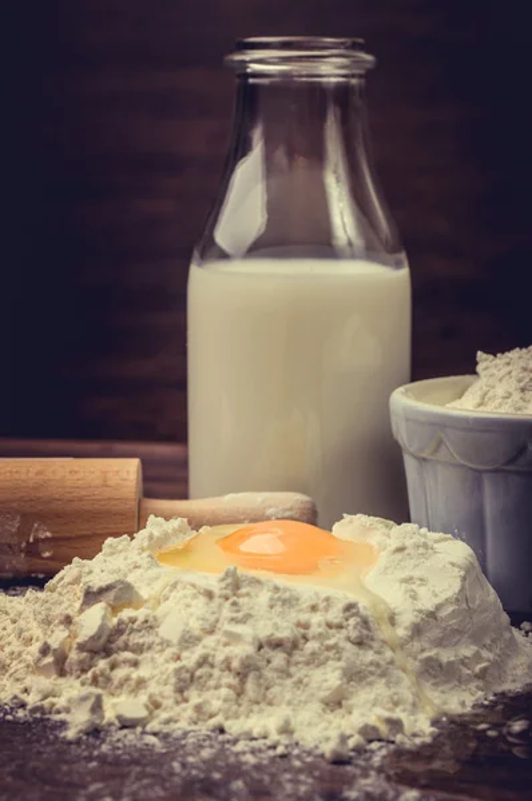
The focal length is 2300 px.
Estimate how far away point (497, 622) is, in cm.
81.8
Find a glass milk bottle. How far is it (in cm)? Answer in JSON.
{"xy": [300, 294], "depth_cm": 92.1}
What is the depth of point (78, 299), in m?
1.155
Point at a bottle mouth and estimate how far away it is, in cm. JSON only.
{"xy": [300, 56], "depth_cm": 91.7}
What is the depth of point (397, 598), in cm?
79.6
